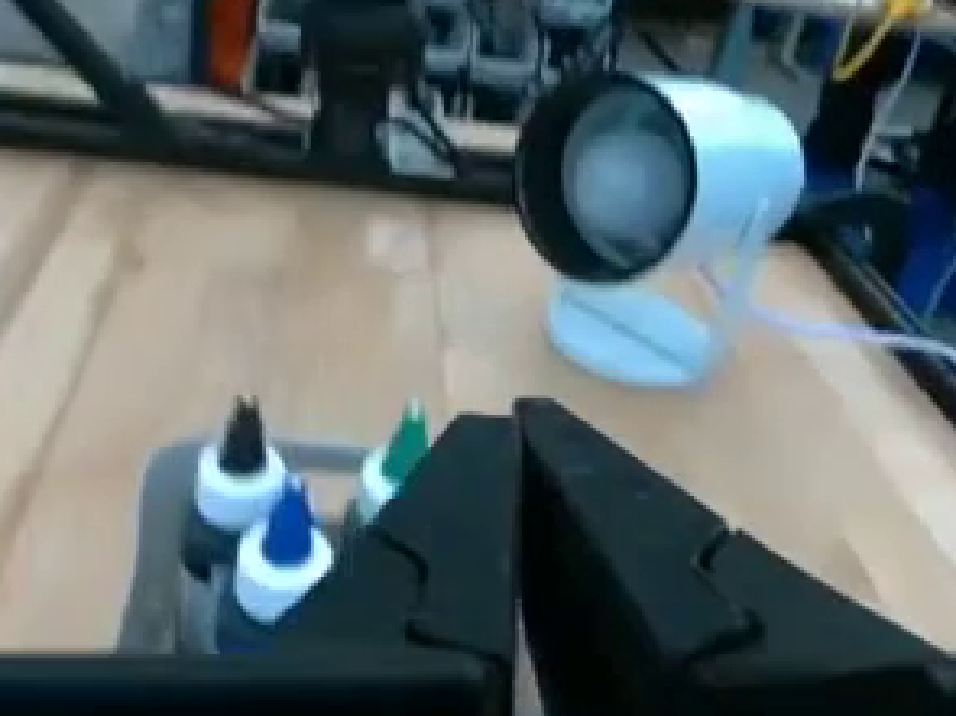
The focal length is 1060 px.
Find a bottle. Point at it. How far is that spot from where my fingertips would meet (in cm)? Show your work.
Where the fingertips would meet: pixel (512, 439), depth ≈ 10.9 cm
Bottle: pixel (286, 549), depth ≈ 29.6 cm
Forward = object depth − fingertip depth = 29.6 − 10.9 = 18.7 cm
Right of the fingertips ≈ -4.5 cm
Down from the fingertips ≈ 6.3 cm
Straight-line distance = √(forward² + right² + down²) = √(18.7² + (-4.5)² + 6.3²) = 20.2 cm
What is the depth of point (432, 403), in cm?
55.0
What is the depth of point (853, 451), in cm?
56.7
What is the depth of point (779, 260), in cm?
77.3
